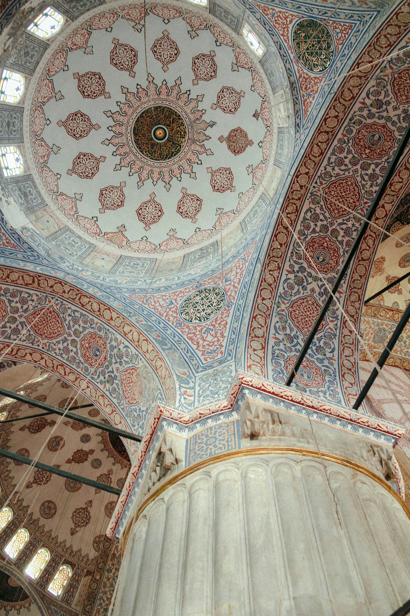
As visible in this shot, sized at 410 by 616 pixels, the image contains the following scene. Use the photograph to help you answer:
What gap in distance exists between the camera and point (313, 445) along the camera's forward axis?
13.7 feet

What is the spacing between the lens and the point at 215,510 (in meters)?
3.70

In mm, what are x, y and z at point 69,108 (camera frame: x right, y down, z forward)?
(-2286, -3368, 7312)

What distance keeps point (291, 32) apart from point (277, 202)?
203cm

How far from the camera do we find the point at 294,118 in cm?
586

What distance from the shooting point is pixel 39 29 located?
614cm

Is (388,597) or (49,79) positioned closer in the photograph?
(388,597)

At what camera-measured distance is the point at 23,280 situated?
252 inches

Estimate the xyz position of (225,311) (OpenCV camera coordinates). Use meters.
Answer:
(0.29, 0.04, 6.27)

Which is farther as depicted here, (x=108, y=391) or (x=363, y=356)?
(x=363, y=356)

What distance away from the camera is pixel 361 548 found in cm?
331

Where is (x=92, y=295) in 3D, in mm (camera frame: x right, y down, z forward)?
(-1702, -195, 6535)

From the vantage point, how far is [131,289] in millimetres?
6801

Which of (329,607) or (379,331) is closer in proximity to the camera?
(329,607)

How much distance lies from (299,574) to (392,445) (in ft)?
7.05

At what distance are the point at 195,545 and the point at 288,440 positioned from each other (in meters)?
1.30

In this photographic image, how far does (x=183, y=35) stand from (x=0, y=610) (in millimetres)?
11297

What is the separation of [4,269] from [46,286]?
0.63m

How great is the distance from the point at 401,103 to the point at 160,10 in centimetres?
415

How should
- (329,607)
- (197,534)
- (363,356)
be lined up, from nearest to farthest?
1. (329,607)
2. (197,534)
3. (363,356)

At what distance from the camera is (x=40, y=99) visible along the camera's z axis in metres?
6.86

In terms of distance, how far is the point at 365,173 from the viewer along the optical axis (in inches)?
223

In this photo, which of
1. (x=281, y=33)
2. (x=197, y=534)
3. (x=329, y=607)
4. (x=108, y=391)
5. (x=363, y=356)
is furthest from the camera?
(x=363, y=356)
